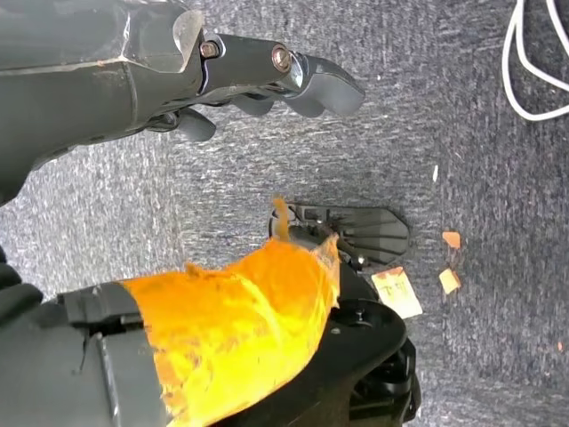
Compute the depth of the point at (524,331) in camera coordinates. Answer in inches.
20.2 in
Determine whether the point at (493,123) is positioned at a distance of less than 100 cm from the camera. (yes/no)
Yes
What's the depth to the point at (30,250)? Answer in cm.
84.6 cm
